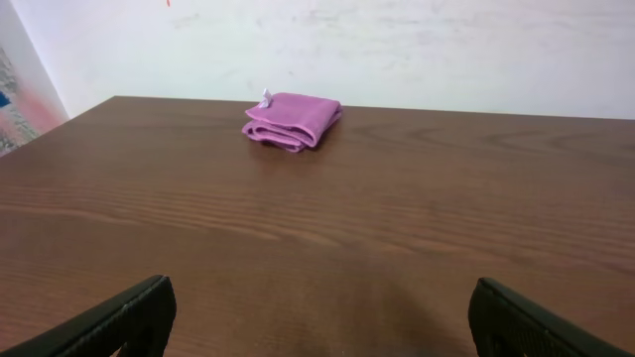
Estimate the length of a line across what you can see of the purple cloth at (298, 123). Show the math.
Real size ≈ 11.8 cm
Edge pixels: (248, 115), (328, 128)
Size in pixels = √((328 - 248)² + (128 - 115)²) = 81 px
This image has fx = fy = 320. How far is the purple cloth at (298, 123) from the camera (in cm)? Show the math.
Distance from the camera = focal length · real size / size in pixels = 320 · 11.8 / 81 = 46.6 cm
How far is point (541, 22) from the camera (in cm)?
50.6
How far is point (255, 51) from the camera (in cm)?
61.8
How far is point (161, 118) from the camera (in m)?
0.585
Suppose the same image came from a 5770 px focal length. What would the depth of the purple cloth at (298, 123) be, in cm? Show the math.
Distance from the camera = focal length · real size / size in pixels = 5770 · 11.8 / 81 = 840.6 cm
